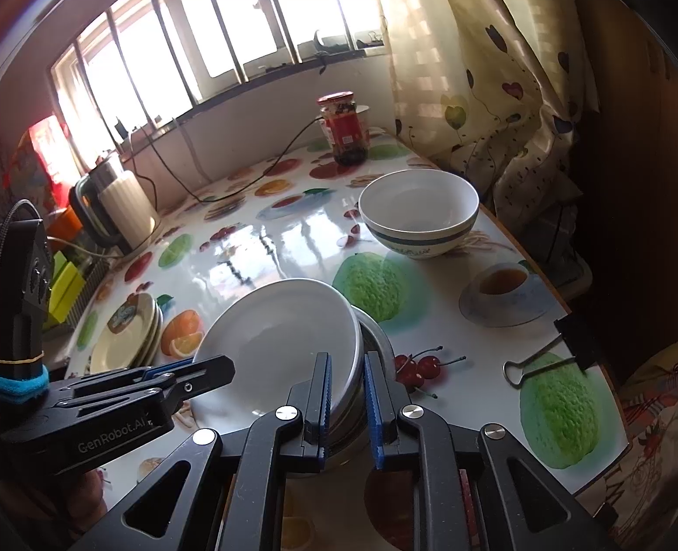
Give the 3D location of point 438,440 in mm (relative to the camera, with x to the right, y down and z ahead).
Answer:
(27, 45, 60)

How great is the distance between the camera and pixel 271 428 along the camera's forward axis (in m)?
0.068

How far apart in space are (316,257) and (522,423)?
0.255 meters

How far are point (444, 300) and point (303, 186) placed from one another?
0.332 meters

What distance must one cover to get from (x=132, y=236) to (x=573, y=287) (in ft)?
3.578

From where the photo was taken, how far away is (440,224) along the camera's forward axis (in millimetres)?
254

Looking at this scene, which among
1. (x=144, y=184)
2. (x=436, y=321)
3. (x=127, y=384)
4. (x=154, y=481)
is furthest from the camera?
(x=144, y=184)

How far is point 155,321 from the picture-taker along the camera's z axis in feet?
0.859

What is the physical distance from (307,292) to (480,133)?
0.499 meters

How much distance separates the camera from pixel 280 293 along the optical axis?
0.570ft

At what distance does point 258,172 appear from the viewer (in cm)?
59.0

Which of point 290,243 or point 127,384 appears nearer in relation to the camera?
point 127,384

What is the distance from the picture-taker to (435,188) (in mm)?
254

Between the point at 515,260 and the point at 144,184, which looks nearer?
the point at 515,260

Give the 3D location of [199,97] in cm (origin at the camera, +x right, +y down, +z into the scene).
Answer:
(-37.0, -48.0, 52.9)

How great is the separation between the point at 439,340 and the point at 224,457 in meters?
0.174

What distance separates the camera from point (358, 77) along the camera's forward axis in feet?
1.754

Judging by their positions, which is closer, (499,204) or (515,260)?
(515,260)

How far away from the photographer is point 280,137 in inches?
24.35

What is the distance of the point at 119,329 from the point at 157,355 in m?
0.096

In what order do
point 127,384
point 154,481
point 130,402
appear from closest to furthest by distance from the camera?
1. point 154,481
2. point 130,402
3. point 127,384

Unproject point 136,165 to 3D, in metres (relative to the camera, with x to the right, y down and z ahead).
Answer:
(-0.580, -0.327, 0.561)

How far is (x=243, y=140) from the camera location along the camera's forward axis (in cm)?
60.7
